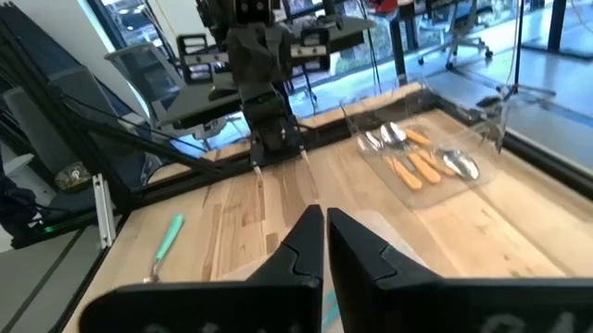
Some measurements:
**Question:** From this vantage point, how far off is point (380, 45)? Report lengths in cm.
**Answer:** ~332.6 cm

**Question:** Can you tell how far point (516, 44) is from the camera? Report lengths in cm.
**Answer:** ~221.9 cm

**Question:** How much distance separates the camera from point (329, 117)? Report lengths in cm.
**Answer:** ~77.2 cm

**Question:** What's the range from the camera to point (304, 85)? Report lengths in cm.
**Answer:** ~348.7 cm

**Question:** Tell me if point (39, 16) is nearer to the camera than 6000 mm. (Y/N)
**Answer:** Y

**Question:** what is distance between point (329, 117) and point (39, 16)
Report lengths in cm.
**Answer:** ~328.1 cm

